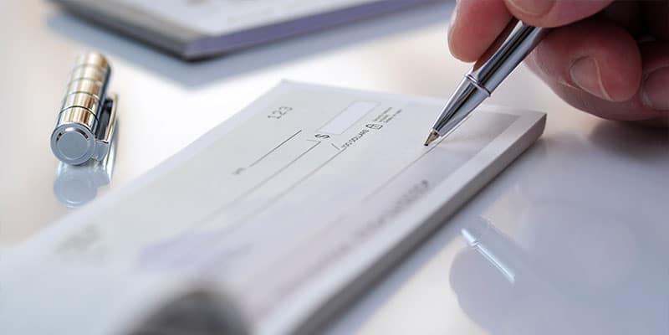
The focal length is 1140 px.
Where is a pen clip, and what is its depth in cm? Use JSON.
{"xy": [105, 127], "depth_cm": 31.3}
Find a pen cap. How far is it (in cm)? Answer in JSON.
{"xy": [81, 110], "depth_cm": 30.3}
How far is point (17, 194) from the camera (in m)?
0.295
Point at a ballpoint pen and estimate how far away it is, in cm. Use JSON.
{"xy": [487, 74], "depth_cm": 29.2}
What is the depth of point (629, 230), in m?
0.266
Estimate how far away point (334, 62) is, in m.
0.372
